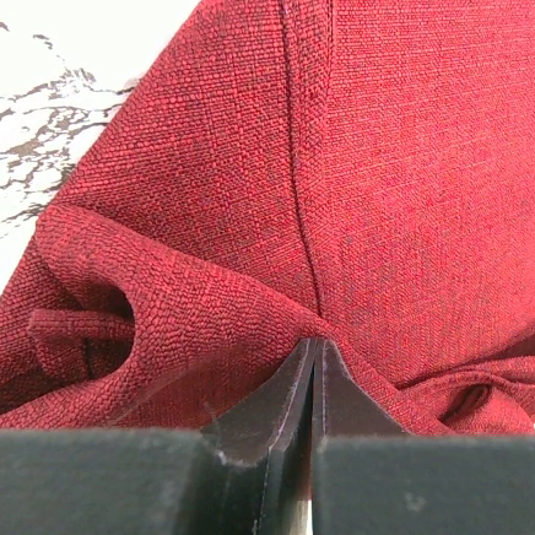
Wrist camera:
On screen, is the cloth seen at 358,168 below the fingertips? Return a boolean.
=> False.
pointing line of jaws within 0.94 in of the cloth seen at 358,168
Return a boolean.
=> False
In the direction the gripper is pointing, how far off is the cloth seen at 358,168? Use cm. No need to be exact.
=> About 4 cm, forward only.
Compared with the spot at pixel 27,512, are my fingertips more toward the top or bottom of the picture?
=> The fingertips are closer to the top edge than the spot at pixel 27,512.
